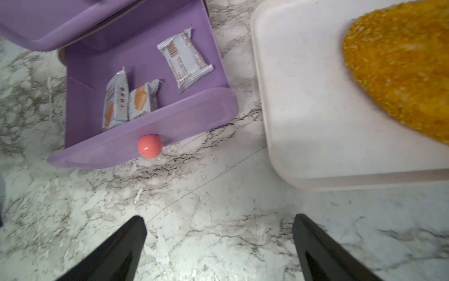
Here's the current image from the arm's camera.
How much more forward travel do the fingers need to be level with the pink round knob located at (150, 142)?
7.5 cm
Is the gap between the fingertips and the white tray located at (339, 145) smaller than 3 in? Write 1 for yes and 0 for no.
0
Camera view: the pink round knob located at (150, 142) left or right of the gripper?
Left
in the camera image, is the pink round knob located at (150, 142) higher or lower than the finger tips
Higher
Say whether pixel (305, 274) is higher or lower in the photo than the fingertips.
Lower
